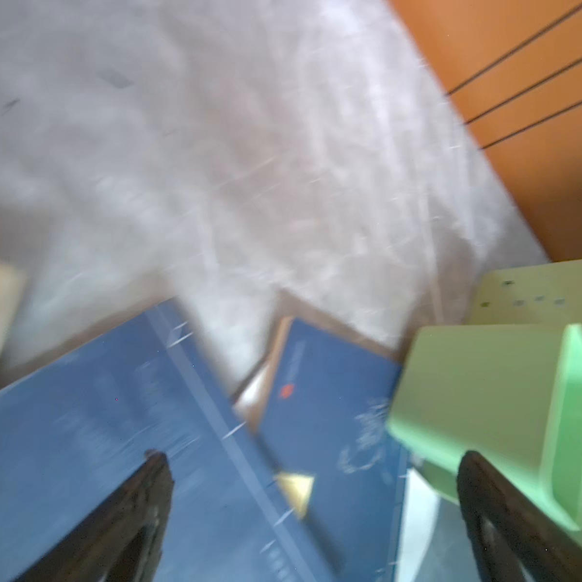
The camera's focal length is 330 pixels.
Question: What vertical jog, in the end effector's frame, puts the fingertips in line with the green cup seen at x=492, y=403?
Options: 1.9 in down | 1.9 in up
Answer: 1.9 in down

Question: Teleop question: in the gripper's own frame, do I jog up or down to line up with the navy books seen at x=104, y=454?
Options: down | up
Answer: down

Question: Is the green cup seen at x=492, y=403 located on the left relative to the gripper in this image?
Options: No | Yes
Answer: No

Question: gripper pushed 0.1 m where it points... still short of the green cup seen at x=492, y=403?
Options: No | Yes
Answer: No

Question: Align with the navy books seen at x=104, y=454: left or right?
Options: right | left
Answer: left

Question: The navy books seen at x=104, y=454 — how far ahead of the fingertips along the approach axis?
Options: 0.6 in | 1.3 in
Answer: 1.3 in

